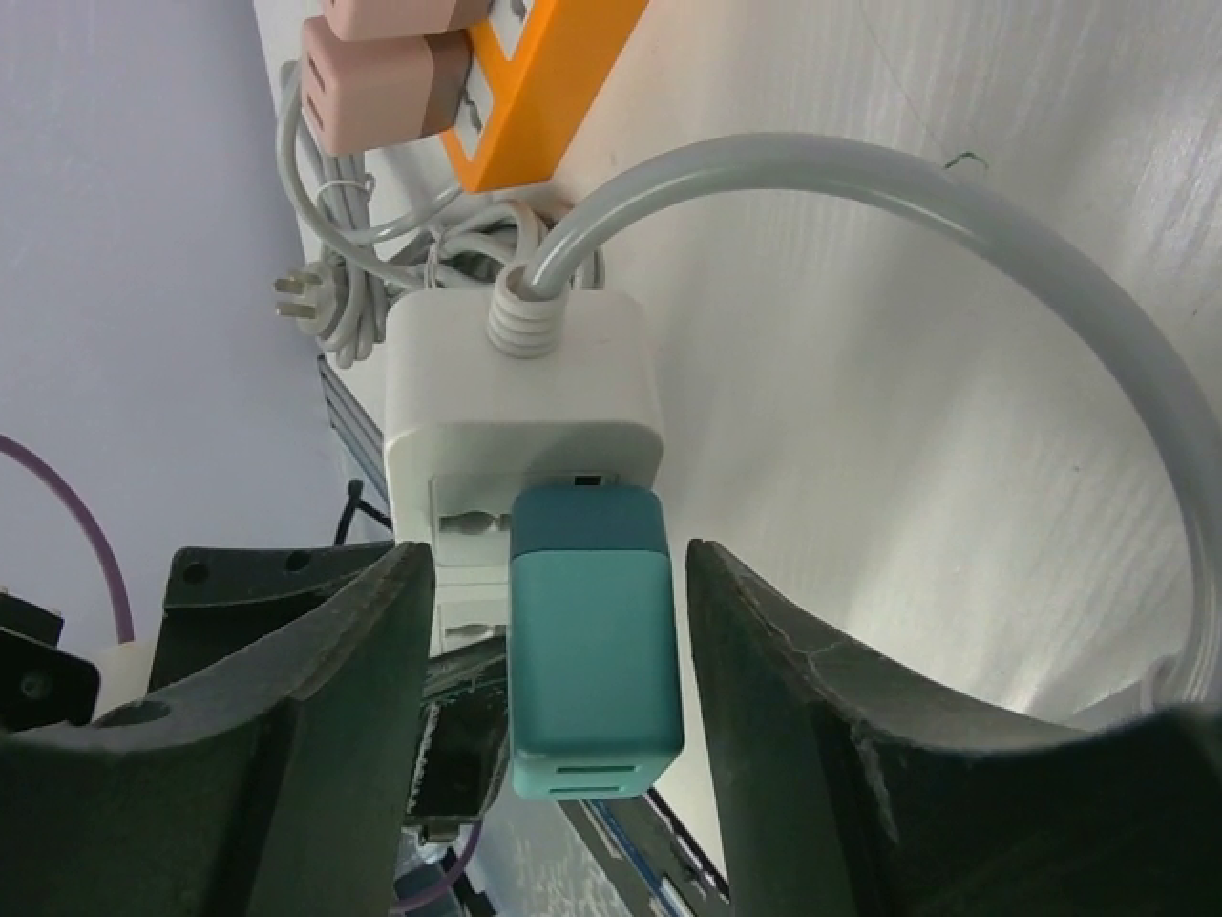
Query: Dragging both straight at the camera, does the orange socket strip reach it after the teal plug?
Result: Yes
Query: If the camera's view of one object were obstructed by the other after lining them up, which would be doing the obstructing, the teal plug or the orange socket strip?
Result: The teal plug
